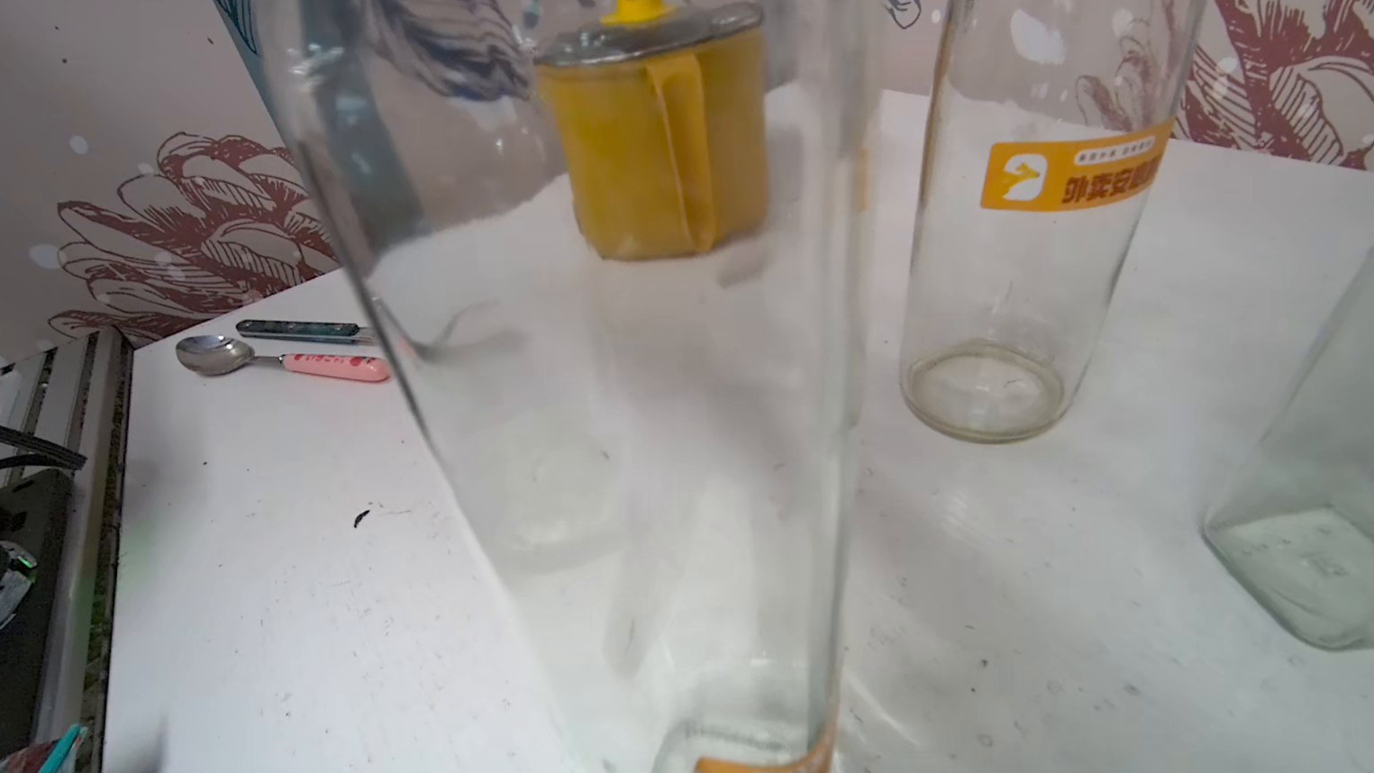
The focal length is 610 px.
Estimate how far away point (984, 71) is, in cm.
18.7
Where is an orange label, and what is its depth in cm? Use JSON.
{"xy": [1069, 175], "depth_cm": 18.8}
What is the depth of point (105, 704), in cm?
24.7
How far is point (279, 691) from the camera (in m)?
0.24
